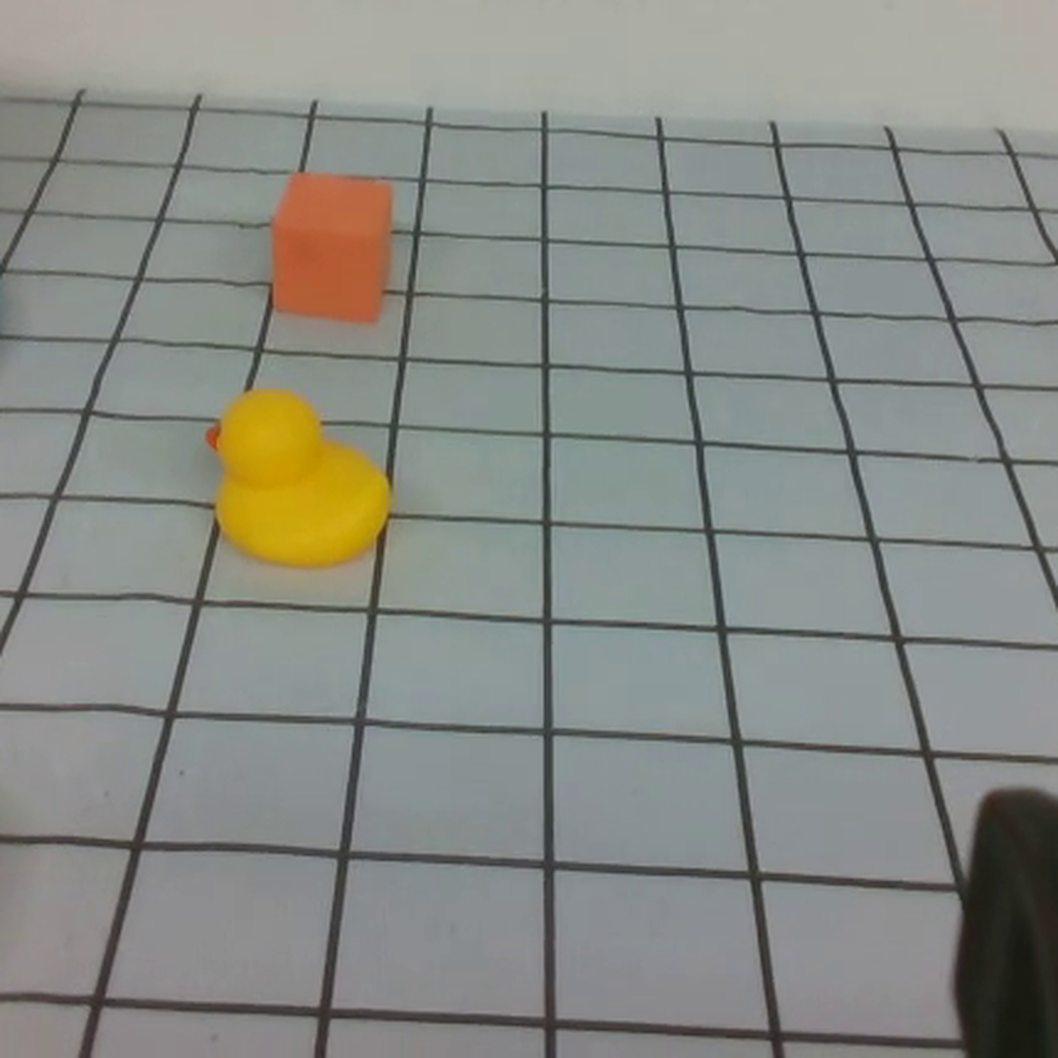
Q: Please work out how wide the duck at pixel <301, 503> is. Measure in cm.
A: I'd say 5.2 cm.
